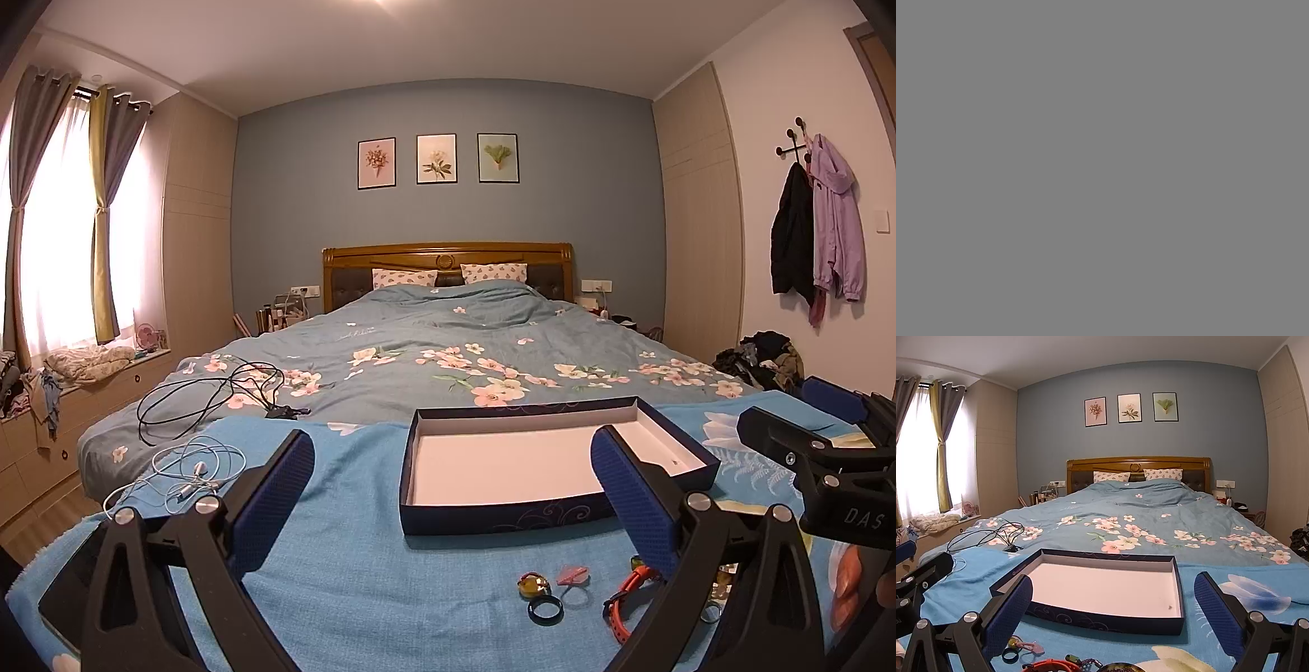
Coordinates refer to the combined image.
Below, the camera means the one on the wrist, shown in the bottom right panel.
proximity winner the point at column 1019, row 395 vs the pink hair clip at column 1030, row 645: pink hair clip at column 1030, row 645
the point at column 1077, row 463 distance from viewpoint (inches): 100.4
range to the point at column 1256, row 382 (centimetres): 166.6
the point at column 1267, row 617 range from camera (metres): 0.178
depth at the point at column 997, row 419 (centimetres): 240.8
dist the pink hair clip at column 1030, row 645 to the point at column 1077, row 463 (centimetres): 247.6
